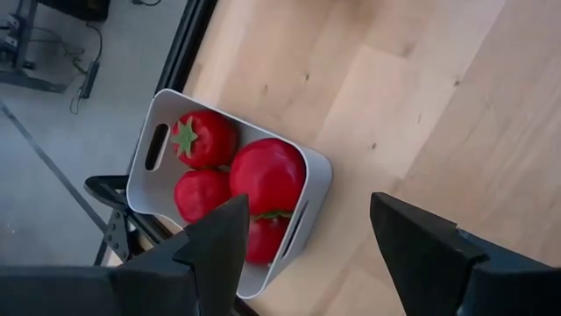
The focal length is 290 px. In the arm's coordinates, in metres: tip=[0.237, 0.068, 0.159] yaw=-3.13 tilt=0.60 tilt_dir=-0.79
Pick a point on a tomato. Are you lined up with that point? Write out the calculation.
Tomato: pixel (203, 131)
Where the gripper would land if lowered straight down: (374, 192)
Gap right in the picture ~ -0.158 m
Gap up in the picture ~ 0.062 m
Picture right, in the arm's axes = (cos(yaw), sin(yaw)) = (cos(-3.13), sin(-3.13)) = (-1.000, -0.012)
Picture up, in the arm's axes = (-sin(yaw), cos(yaw)) = (0.012, -1.000)
Move = gap right * picture right + gap up * picture up = -0.158 * (-1.000, -0.012) + 0.062 * (0.012, -1.000) = (0.159, -0.060) m
Goal = tip + move = (0.237, 0.068) + (0.159, -0.060) = (0.396, 0.008) m
Distance to move = sqrt(0.159**2 + (-0.060)**2) = 0.170 m
Lined up (within 0.02 m)? 0.170 >= 0.02, so no
